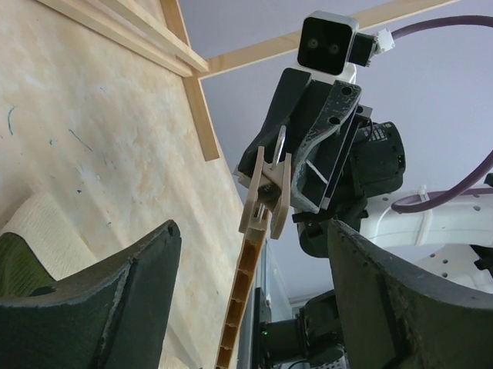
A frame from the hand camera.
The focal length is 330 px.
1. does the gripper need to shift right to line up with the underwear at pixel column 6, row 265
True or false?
false
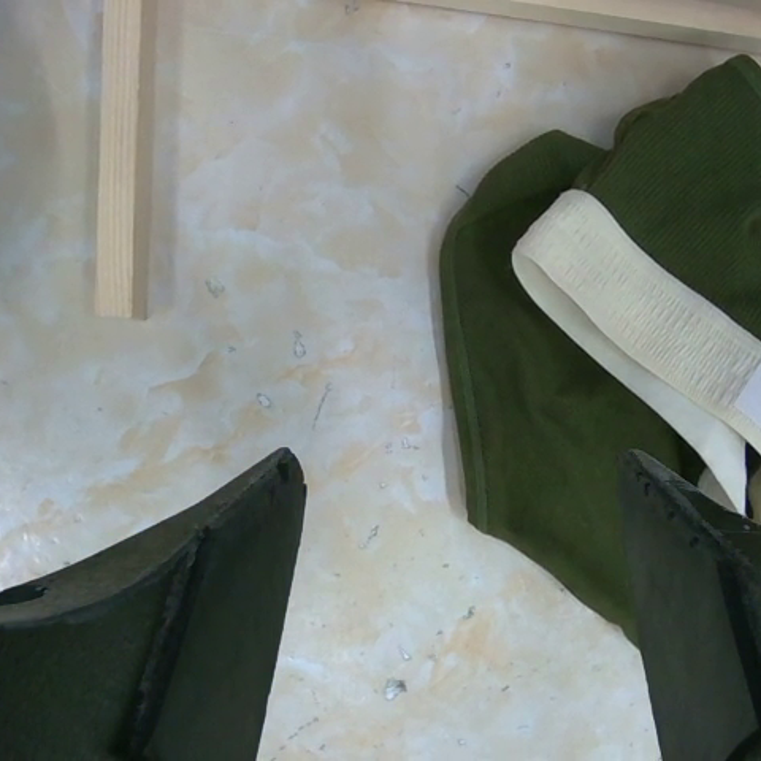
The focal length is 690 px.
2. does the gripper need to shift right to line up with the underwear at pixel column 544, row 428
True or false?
true
